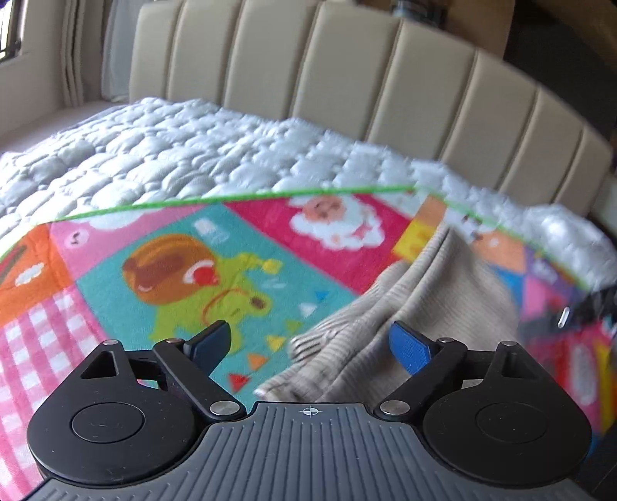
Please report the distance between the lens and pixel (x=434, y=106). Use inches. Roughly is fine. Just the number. 22
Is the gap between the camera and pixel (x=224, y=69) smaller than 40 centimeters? no
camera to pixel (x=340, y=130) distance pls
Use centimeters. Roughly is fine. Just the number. 63
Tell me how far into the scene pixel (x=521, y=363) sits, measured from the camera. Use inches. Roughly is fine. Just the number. 3
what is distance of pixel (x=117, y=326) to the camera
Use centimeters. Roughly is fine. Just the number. 19
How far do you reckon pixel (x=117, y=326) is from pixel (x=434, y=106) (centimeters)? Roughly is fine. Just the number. 69
